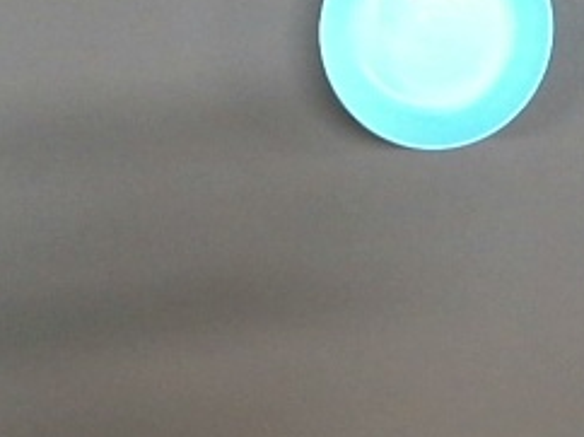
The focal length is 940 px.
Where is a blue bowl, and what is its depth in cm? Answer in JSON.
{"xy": [435, 27], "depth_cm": 51.5}
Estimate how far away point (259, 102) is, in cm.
53.2
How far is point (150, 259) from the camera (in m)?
0.56
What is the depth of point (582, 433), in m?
0.58
